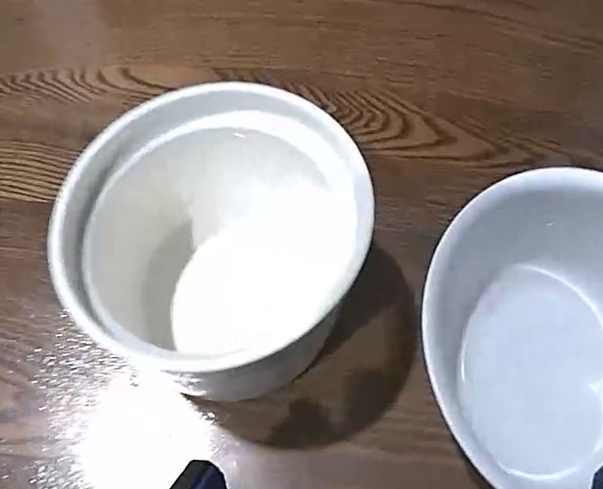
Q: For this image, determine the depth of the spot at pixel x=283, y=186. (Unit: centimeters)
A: 15.7 centimeters
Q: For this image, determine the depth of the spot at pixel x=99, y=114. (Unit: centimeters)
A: 23.4 centimeters
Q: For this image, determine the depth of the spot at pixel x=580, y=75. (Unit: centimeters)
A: 25.4 centimeters
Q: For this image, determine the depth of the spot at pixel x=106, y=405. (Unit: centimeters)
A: 16.9 centimeters
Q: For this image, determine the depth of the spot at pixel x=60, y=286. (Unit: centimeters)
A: 12.1 centimeters
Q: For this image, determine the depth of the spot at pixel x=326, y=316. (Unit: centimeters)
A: 12.0 centimeters
